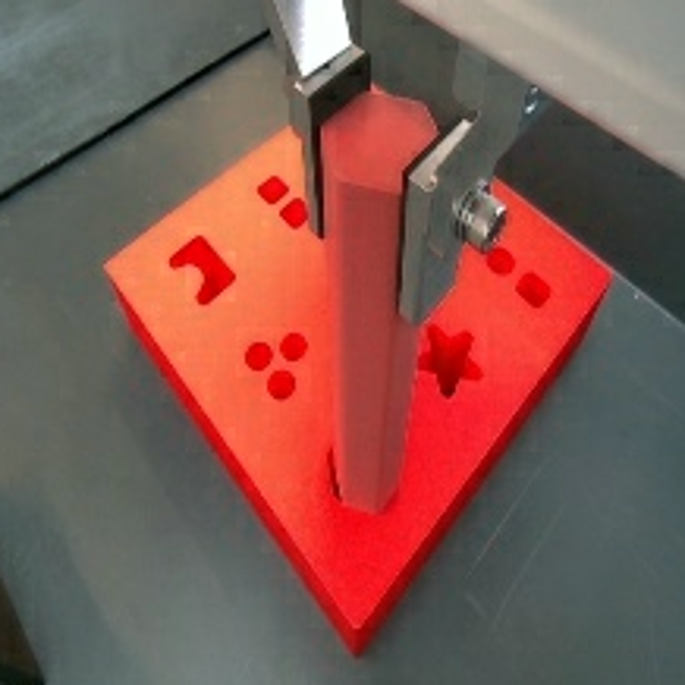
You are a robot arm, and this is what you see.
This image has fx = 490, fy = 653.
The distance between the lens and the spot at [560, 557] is 27.3 cm.
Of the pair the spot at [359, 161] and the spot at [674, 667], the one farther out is the spot at [674, 667].
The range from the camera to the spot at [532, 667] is 24.8 cm.
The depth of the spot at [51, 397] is 32.3 cm.
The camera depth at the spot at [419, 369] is 28.0 cm.
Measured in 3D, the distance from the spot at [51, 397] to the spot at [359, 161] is 28.7 cm.
